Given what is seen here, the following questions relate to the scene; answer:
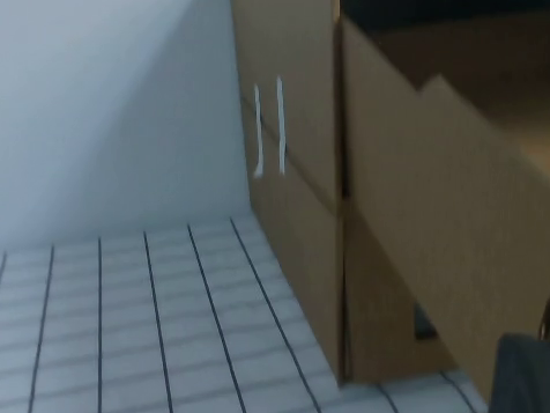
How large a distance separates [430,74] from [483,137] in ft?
0.905

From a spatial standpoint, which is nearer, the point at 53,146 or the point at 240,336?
the point at 240,336

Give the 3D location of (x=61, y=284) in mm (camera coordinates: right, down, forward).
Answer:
(-202, 74, 665)

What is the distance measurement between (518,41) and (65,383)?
423mm

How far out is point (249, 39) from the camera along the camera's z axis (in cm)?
61.6

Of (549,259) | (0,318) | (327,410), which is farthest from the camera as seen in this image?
(0,318)

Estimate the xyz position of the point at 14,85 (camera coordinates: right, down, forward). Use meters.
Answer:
(-0.241, -0.112, 0.661)

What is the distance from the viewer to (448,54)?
52.5 cm

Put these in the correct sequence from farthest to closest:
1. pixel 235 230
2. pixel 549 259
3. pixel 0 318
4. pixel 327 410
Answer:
pixel 235 230 > pixel 0 318 > pixel 327 410 > pixel 549 259

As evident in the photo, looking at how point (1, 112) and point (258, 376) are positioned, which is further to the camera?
point (1, 112)

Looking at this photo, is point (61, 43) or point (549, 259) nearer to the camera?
point (549, 259)

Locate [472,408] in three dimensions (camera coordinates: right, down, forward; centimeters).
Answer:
(13.1, 13.4, 46.1)

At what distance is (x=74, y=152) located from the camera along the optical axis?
0.706m

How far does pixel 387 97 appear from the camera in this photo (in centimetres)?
34.4

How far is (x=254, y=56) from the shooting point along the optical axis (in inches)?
23.81

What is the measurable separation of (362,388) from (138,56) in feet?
1.255

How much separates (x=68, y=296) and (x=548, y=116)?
0.433 m

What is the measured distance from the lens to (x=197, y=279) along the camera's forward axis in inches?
25.84

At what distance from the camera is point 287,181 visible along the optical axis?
550mm

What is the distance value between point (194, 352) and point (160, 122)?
0.876ft

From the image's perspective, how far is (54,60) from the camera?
26.00 inches

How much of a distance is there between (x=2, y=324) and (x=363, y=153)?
1.239ft

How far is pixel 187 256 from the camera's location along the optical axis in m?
0.701
